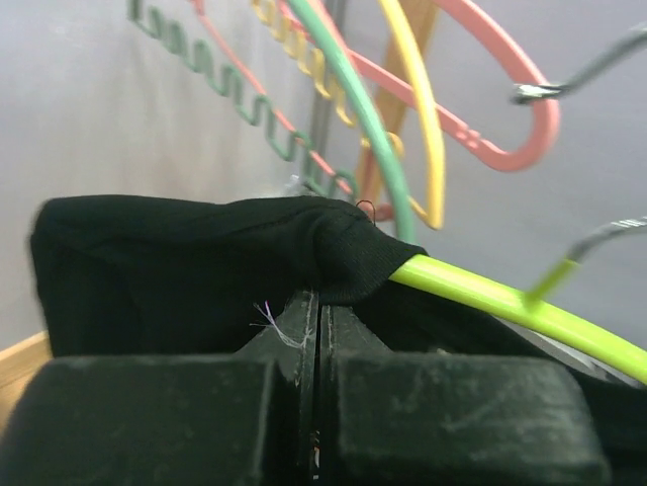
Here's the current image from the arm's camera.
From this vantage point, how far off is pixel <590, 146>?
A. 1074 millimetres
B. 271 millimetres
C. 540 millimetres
C.
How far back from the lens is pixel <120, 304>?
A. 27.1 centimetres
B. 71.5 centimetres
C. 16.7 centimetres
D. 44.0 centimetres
C.
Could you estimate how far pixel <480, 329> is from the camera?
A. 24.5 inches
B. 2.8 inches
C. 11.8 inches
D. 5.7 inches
D.
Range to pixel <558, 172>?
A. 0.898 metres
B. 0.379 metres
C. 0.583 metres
C.
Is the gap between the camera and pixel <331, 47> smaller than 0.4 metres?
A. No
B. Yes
B.
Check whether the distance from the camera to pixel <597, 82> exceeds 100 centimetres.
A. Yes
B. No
B.
